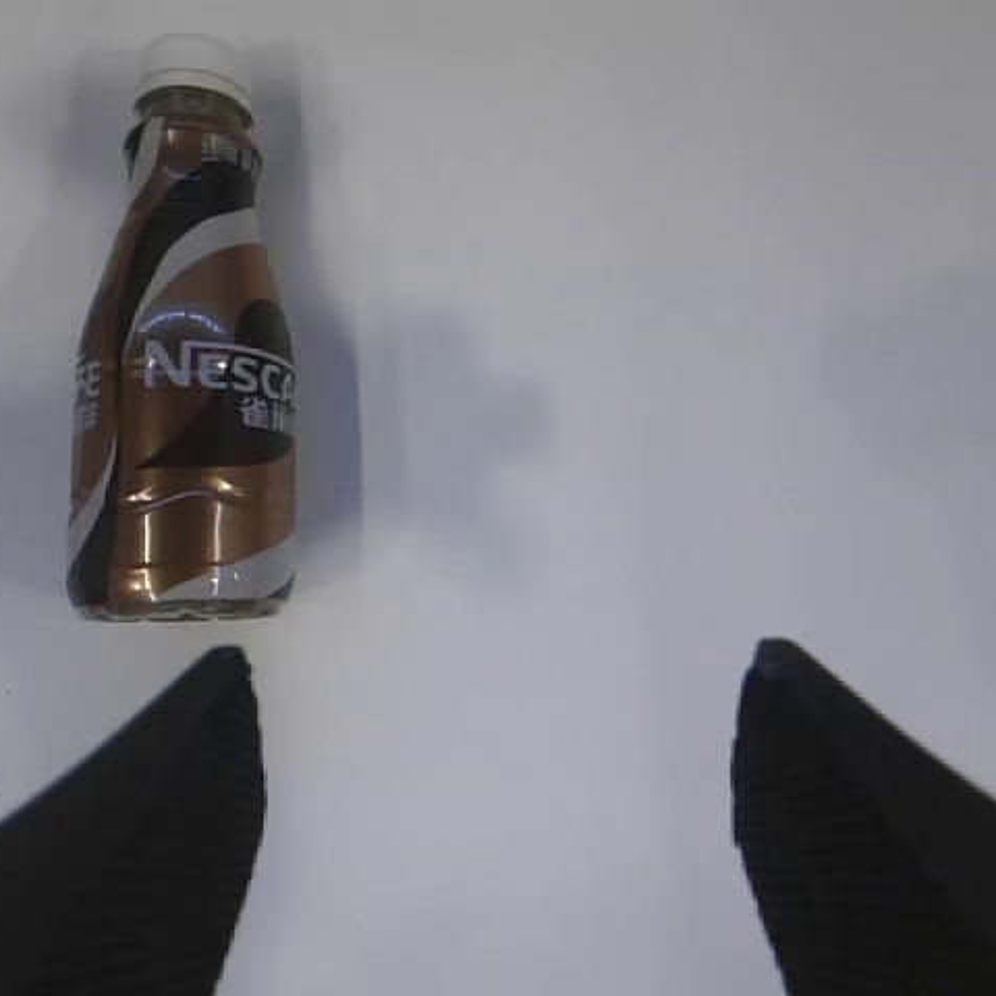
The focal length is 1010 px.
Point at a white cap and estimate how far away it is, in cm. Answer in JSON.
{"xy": [175, 61], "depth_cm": 28.8}
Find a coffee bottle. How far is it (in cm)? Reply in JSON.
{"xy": [183, 455], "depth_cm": 25.4}
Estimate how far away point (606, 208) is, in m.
0.335
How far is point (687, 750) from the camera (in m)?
0.317
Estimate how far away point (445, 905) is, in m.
0.304
